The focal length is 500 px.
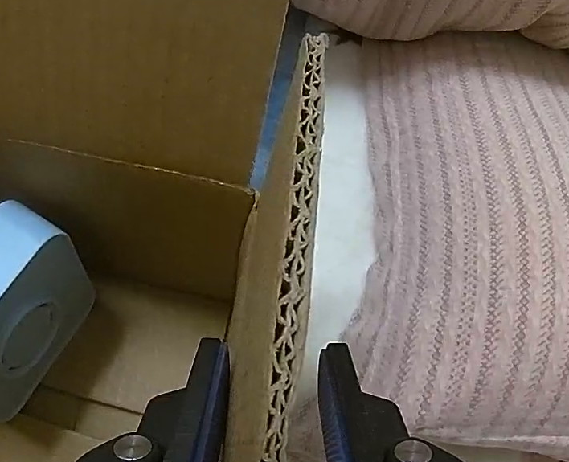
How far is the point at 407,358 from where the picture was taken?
0.636 ft

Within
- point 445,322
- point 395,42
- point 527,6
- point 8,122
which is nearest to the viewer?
point 8,122

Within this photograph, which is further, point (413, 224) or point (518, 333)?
point (413, 224)

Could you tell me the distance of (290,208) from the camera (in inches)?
4.14

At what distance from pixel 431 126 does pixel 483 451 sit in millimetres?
173

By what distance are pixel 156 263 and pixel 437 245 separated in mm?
124

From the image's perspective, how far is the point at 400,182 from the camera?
0.255 metres

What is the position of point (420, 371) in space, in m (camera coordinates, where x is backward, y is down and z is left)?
(-0.188, 0.056, -0.055)

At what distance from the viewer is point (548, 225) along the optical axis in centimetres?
20.0

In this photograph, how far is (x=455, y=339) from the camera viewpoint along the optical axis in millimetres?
188

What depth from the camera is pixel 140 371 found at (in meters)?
0.207

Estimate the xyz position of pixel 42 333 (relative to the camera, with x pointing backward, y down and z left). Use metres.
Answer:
(-0.178, 0.041, 0.097)

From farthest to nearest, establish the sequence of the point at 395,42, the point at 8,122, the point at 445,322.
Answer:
the point at 395,42
the point at 445,322
the point at 8,122

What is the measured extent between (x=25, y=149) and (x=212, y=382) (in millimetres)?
112

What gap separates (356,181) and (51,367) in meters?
0.195

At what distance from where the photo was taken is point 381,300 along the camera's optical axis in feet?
0.747

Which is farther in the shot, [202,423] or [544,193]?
[544,193]

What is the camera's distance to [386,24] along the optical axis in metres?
0.295

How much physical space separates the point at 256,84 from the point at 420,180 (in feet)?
0.438

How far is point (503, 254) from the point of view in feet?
0.648

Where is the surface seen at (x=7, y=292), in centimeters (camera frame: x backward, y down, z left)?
(-14.7, 2.1, 9.3)

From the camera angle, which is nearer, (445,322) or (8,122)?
(8,122)

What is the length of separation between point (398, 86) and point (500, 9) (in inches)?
3.26
